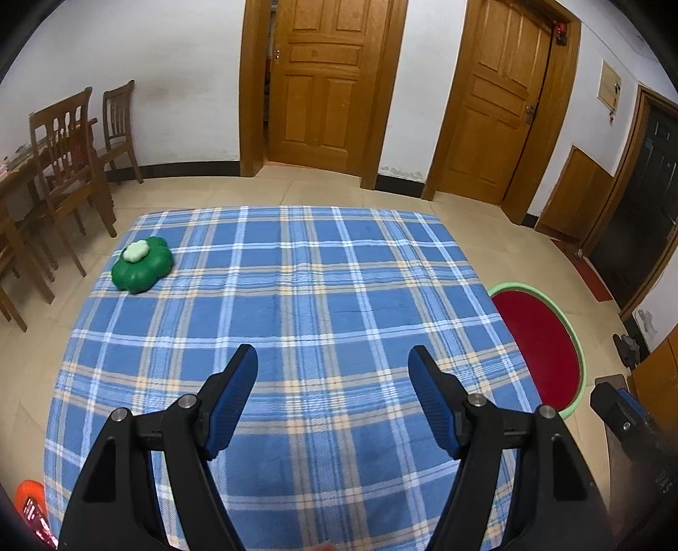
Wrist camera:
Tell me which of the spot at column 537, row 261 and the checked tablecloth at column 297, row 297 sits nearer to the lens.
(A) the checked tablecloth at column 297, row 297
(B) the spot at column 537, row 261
A
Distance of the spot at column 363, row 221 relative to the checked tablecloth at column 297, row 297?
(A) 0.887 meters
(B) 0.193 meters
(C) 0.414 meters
B
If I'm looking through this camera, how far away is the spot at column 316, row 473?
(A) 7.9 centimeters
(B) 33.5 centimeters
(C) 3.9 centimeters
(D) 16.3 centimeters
D
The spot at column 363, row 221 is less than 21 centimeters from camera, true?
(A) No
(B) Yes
A
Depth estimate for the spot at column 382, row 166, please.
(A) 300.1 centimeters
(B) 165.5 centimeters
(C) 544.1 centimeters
B
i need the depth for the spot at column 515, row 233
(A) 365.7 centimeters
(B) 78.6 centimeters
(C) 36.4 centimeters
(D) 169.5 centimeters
D
